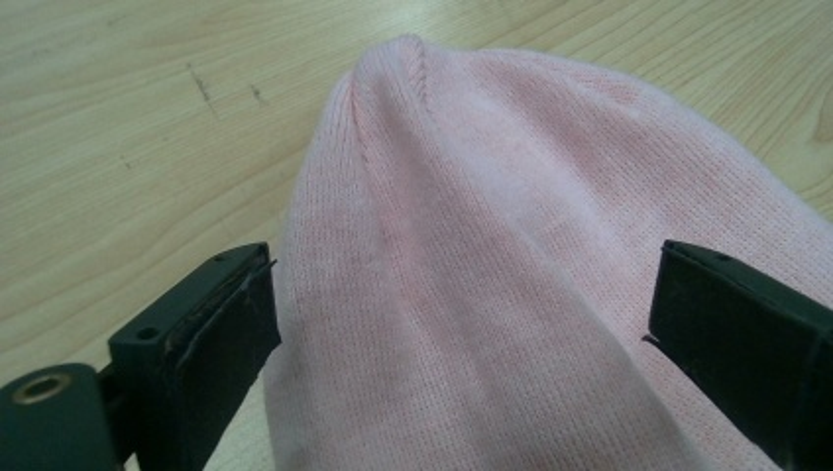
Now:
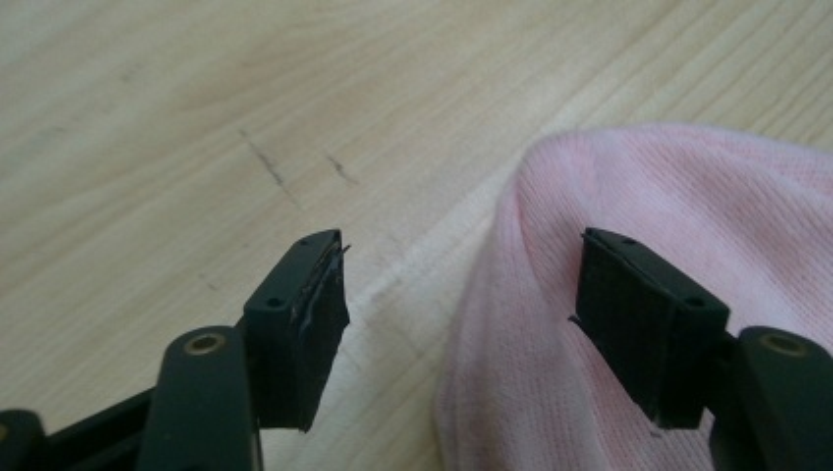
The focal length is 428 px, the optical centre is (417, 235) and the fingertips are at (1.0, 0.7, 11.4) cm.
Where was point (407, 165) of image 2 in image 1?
[311, 96]
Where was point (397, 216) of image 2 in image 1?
[292, 129]
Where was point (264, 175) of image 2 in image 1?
[196, 93]
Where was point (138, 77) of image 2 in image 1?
[121, 23]
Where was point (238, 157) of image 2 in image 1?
[180, 80]
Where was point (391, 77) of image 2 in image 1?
[316, 38]
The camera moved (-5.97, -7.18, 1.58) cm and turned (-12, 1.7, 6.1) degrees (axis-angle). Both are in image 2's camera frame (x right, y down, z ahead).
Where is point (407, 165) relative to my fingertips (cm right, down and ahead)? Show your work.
Same point in image 1: (311, 96)
Lens distortion: small
Without the rotation = (311, 96) rotated by (12, -1.7, -6.1) degrees = (266, 1)
Parallax in y = 1 - 165 = -164 px
Pixels from centre = 1 - 235 = -234 px
Depth = (focal length × move down - pixels from centre × move ahead) / parallax = (428 × (-7.18) - (-234) × 1.58) / (-164) = (-3073.04 - (-369.72)) / (-164) = -2703.32 / (-164) = 16.5 cm
Right of the camera = (x - centre x) × depth / focal length = (407 - 417) × 16.5 / 428 = -0.4 cm
Down from the camera = (y - centre y) × depth / focal length = (165 - 235) × 16.5 / 428 = -2.7 cm
Offset = (right, down, depth) - fingertips = (-0.4, -2.7, 16.5) - (1.0, 0.7, 11.4) = (-1.4, -3.4, 5.1) cm
Is that point where the fingertips would close? no
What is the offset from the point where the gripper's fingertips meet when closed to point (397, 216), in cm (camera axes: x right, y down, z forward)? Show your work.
Same point in image 1: (292, 129)
Lens distortion: small
Without the rotation = (292, 129) rotated by (12, -1.7, -6.1) degrees = (251, 42)
Parallax in y = 42 - 216 = -174 px
Pixels from centre = 42 - 235 = -193 px
Depth = (focal length × move down - pixels from centre × move ahead) / parallax = (428 × (-7.18) - (-193) × 1.58) / (-174) = (-3073.04 - (-304.94)) / (-174) = -2768.1 / (-174) = 15.9 cm
Right of the camera = (x - centre x) × depth / focal length = (397 - 417) × 15.9 / 428 = -0.7 cm
Down from the camera = (y - centre y) × depth / focal length = (216 - 235) × 15.9 / 428 = -0.7 cm
Offset = (right, down, depth) - fingertips = (-0.7, -0.7, 15.9) - (1.0, 0.7, 11.4) = (-1.7, -1.4, 4.5) cm
Is that point where the fingertips would close? no
